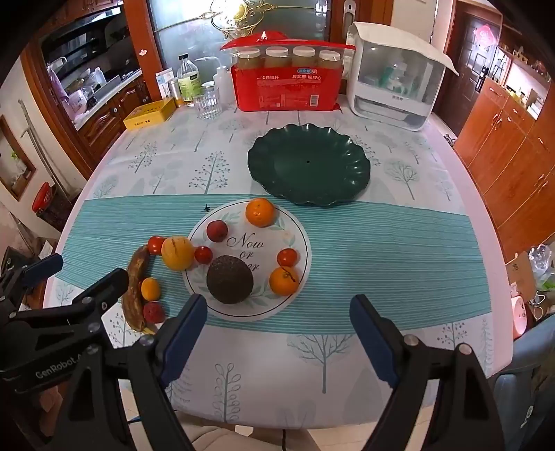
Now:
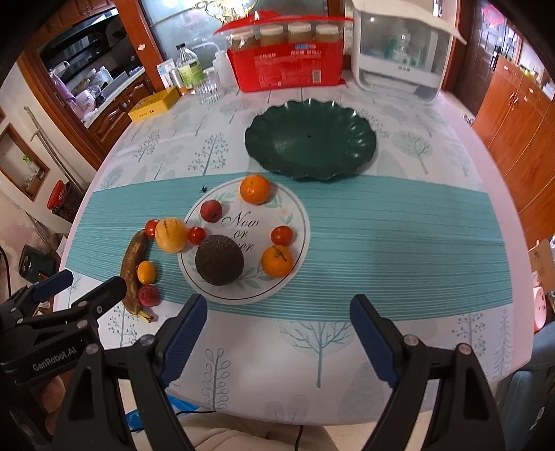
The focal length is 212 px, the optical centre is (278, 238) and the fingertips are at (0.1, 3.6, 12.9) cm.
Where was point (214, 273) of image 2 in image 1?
[226, 292]
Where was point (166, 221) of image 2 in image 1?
[174, 239]
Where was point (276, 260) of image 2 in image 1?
[285, 280]
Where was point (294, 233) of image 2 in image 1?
[298, 255]
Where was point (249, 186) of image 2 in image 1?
[255, 210]
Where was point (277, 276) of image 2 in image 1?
[283, 295]
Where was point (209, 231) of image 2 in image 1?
[215, 250]
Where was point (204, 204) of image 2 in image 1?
[211, 224]
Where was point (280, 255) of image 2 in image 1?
[289, 276]
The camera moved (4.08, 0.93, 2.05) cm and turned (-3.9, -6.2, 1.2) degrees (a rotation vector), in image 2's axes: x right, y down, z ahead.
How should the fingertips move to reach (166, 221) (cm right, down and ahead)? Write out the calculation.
In image 1: (174, 239)
Lens distortion: too large to triangulate
Depth by eye ~ 26.8 cm
Right of the camera ~ -15.8 cm
Down from the camera ~ -2.4 cm
From the fingertips = (right, down, depth) - fingertips = (-15.8, -2.4, 26.8) - (0.1, 3.6, 12.9) = (-15.9, -6.0, 13.9) cm
Between the fingers? no
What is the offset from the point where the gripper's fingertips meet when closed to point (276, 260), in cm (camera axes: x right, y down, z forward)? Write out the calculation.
In image 1: (285, 280)
Lens distortion: small
Corrected for the turn = (285, 280) rotated by (3.9, 6.2, -1.2) degrees = (309, 265)
Shift in x = 309 - 276 = 33 px
Pixels from centre = 309 - 278 = 31 px
Depth = (focal length * move right - pixels from centre * move ahead) / shift = (212 * 4.08 - 31 * 2.05) / 33 = (864.96 - 63.55) / 33 = 801.41 / 33 = 24.3 cm
Right of the camera = (x - centre x) * depth / focal length = (276 - 278) * 24.3 / 212 = -0.2 cm
Down from the camera = (y - centre y) * depth / focal length = (260 - 238) * 24.3 / 212 = 2.5 cm
From the fingertips = (right, down, depth) - fingertips = (-0.2, 2.5, 24.3) - (0.1, 3.6, 12.9) = (-0.3, -1.1, 11.4) cm
Between the fingers? no
